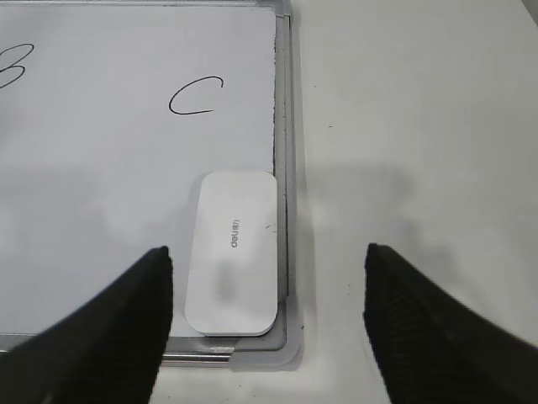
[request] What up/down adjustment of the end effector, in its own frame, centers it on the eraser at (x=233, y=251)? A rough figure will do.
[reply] 9 cm down
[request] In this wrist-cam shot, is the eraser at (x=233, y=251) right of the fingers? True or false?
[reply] false
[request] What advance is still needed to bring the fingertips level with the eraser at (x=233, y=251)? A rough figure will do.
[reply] 15 cm
